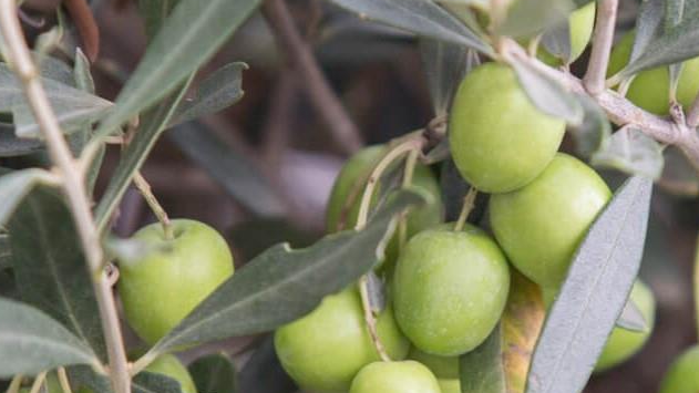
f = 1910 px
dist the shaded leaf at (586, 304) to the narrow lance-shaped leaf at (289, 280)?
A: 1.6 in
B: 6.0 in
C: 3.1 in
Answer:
A
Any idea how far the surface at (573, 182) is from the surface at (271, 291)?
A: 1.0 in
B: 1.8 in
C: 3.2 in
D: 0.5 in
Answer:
B
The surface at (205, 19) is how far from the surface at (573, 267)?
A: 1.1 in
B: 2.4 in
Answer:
B
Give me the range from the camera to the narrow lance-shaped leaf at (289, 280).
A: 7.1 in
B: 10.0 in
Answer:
B
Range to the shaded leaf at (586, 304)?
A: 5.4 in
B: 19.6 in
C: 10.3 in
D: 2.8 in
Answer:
C
